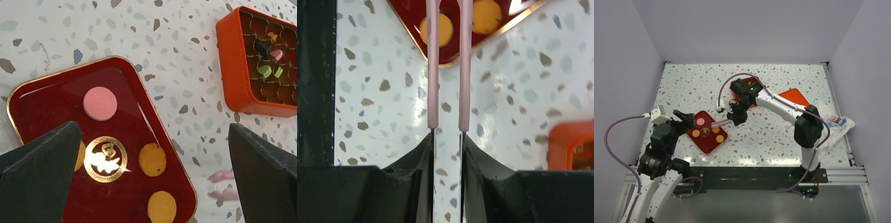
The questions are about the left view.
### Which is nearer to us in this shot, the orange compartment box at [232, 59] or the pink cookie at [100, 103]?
The pink cookie.

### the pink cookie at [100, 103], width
4.4 centimeters.

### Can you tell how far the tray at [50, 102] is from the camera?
33.9 centimeters.

